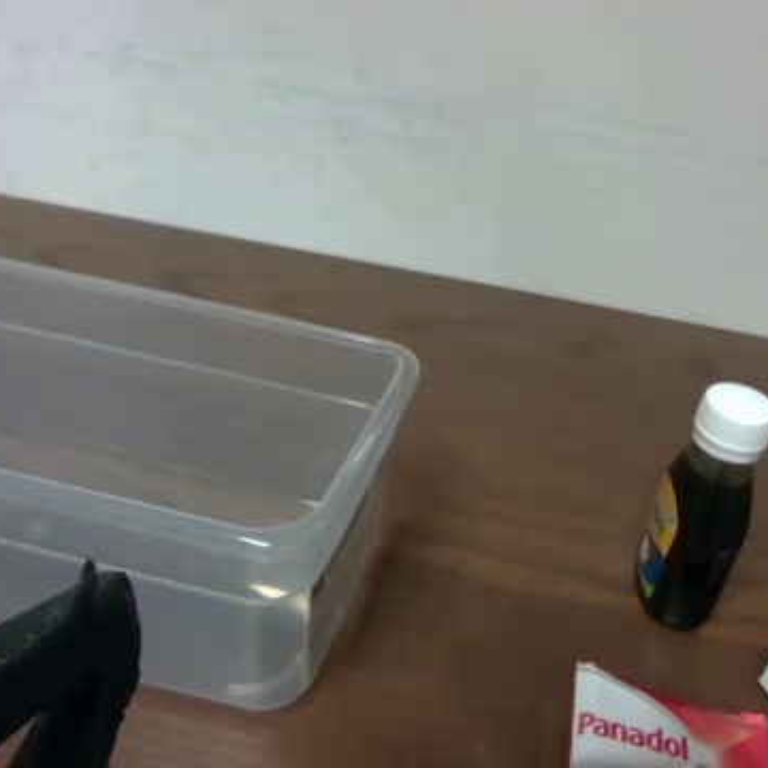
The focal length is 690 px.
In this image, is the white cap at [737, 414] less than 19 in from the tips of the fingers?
Yes
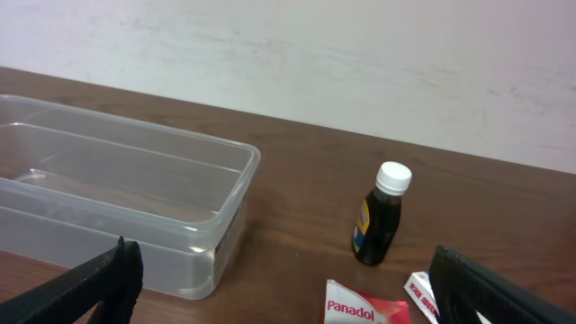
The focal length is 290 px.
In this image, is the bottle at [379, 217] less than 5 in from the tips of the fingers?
No
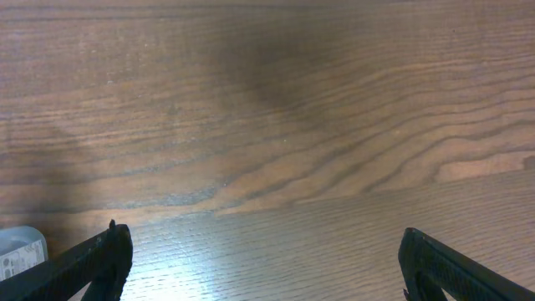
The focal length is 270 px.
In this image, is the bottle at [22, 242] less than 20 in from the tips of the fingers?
Yes
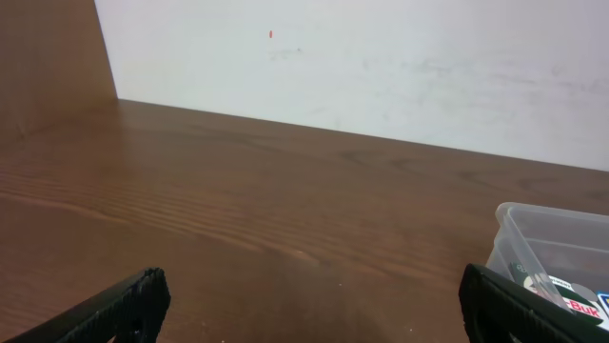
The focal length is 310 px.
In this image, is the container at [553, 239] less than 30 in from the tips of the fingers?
Yes
